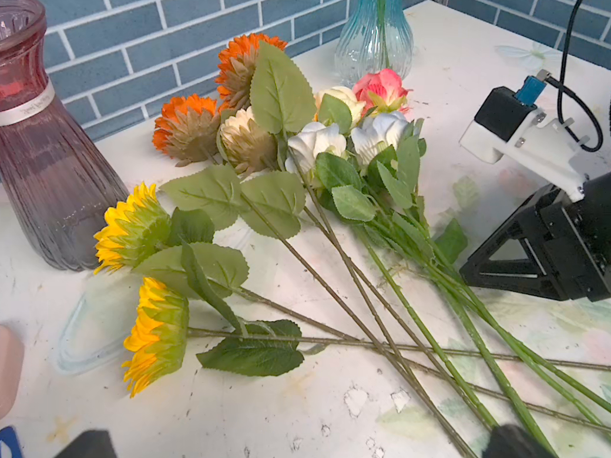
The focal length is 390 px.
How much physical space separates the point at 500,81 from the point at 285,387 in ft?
1.718

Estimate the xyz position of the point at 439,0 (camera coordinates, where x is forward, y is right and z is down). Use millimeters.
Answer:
(775, 267, -430)

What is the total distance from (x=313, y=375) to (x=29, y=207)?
0.278 m

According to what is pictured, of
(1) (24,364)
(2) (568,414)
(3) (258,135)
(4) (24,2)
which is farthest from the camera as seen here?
(3) (258,135)

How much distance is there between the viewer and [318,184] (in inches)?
15.91

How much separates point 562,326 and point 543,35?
56.3cm

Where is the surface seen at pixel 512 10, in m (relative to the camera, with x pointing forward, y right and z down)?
(0.708, 0.375, -0.373)

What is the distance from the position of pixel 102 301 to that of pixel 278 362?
18.4 centimetres

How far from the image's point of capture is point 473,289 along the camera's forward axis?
1.223ft

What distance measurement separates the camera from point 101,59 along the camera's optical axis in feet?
1.607

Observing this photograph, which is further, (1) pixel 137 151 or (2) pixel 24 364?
(1) pixel 137 151

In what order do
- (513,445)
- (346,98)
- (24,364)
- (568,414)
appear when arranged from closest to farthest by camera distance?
(513,445), (568,414), (24,364), (346,98)

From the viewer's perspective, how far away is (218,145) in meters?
0.464

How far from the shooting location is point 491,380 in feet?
1.064

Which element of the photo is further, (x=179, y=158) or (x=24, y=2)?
(x=179, y=158)

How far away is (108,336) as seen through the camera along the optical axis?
35.0cm

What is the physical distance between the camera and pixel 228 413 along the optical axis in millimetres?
311

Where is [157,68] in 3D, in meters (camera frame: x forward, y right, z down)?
(0.545, -0.210, -0.213)

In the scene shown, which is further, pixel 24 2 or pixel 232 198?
pixel 232 198

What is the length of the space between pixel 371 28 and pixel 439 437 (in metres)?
0.437

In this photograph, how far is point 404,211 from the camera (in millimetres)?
385

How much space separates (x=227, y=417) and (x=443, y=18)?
0.725 meters

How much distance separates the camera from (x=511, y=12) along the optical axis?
2.335 ft
